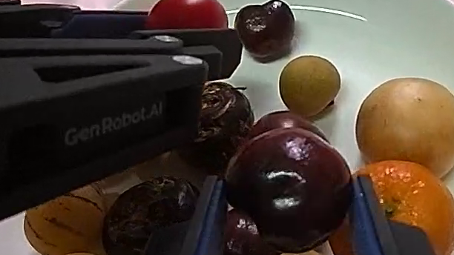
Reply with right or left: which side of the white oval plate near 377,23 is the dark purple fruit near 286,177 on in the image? left
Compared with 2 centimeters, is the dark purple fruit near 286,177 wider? yes
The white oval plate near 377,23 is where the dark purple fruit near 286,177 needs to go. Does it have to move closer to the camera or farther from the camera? farther
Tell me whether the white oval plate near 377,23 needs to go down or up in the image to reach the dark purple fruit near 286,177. down
